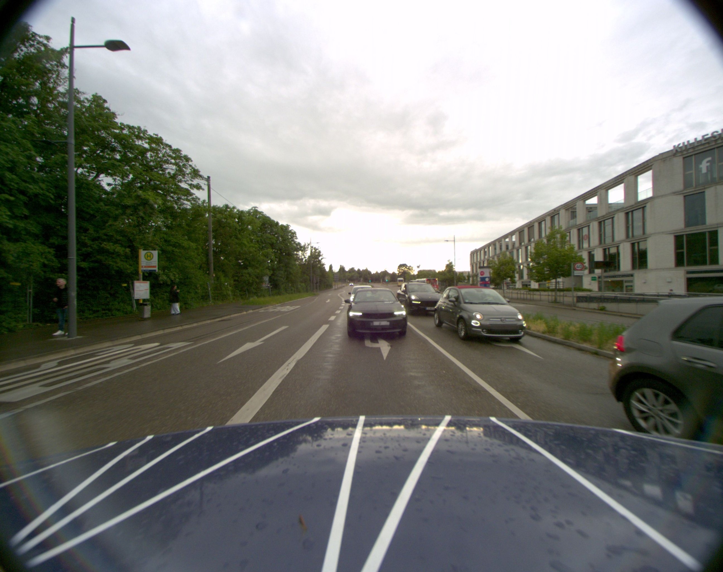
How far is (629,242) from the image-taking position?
31211 millimetres

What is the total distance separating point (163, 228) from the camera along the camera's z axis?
1698 cm

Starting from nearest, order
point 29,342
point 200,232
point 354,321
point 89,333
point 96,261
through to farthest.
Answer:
1. point 354,321
2. point 29,342
3. point 89,333
4. point 96,261
5. point 200,232

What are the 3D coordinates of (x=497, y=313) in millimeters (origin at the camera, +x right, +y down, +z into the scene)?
(3452, 622, 6507)

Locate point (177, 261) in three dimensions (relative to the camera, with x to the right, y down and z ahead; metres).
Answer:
(-12.64, -1.86, 17.28)

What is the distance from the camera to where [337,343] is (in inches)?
298

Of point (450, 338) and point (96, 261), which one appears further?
point (96, 261)

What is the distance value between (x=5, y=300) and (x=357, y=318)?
43.3ft

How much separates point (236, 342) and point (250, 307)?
12.6 meters

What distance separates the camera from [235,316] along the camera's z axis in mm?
15279

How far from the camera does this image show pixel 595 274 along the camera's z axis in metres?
36.6

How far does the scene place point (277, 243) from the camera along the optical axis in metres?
40.1

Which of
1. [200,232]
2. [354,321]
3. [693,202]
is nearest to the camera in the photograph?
[354,321]

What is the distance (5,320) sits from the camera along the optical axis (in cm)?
920

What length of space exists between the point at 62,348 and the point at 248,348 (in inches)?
212

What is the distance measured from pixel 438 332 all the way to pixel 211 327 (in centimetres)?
1010

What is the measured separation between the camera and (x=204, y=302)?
2133 cm

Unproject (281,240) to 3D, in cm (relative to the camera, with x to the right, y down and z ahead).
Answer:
(-1302, -772, 4034)

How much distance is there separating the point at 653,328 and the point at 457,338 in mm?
4685

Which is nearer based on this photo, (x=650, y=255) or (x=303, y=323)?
(x=303, y=323)

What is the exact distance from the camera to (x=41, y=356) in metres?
6.33

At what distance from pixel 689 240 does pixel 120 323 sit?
4940 cm

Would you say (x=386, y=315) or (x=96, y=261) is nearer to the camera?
(x=386, y=315)
